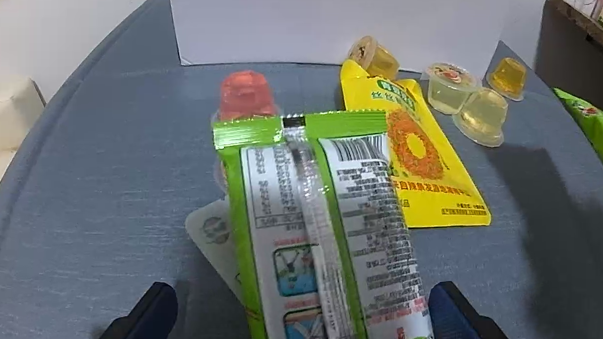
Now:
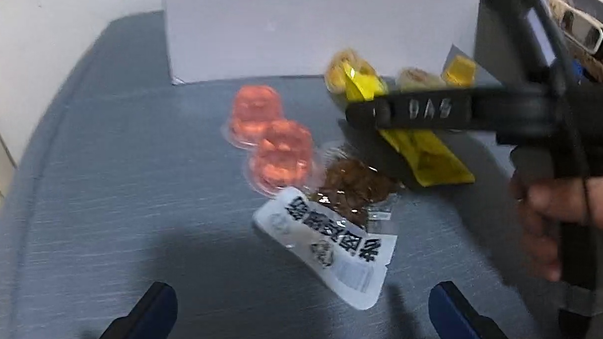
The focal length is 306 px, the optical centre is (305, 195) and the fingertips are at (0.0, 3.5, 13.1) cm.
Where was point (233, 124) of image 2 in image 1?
[219, 111]
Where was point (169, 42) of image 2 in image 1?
[174, 21]
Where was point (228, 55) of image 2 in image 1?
[236, 36]
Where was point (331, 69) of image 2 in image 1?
[348, 58]
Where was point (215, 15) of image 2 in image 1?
out of view
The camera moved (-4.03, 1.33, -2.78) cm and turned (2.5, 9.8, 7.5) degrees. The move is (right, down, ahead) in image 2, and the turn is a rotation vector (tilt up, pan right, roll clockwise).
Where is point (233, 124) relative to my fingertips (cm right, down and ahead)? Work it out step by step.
In image 1: (219, 111)
Lens distortion: small
With the camera's turn undone = (219, 111) rotated by (-2.5, -9.8, -7.5) degrees = (150, 136)
Parallax in x = 150 − 233 = -83 px
Pixels from centre = 150 − 305 = -155 px
Depth = (focal length × move right − pixels from centre × move ahead) ÷ parallax = (306 × (-4.03) − (-155) × (-2.78)) ÷ (-83) = (-1233.18 − 430.9) ÷ (-83) = -1664.08 ÷ (-83) = 20.0 cm
Right of the camera ≈ -4.9 cm
Down from the camera ≈ -4.8 cm
Offset = (right, down, depth) − fingertips = (-4.9, -4.8, 20.0) − (0.0, 3.5, 13.1) = (-4.9, -8.3, 6.9) cm
Is that point where the fingertips would close? no
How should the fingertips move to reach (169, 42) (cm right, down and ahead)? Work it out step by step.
In image 1: (174, 21)
Lens distortion: too large to triangulate
Depth ≈ 20.9 cm
Right of the camera ≈ -11.1 cm
Down from the camera ≈ -12.5 cm
Offset = (right, down, depth) − fingertips = (-11.1, -12.5, 20.9) − (0.0, 3.5, 13.1) = (-11.1, -16.0, 7.8) cm
Is that point where the fingertips would close? no
